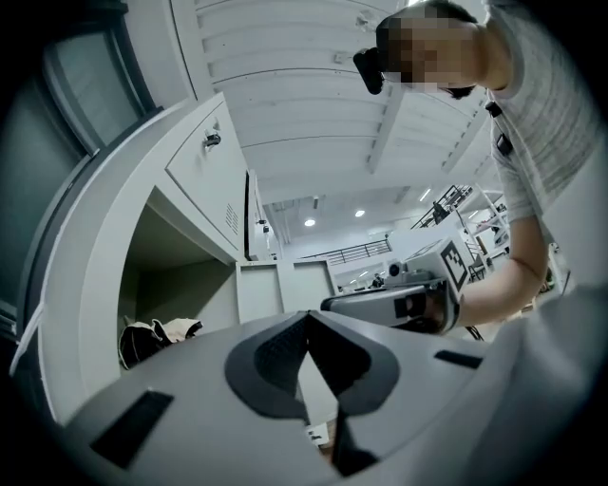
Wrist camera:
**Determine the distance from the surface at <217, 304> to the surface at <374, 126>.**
Approximately 206.7 centimeters

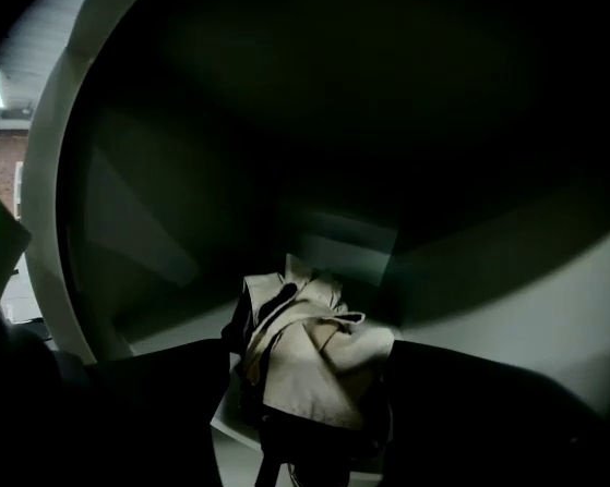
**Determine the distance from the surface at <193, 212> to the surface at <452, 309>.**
Approximately 30.2 centimeters

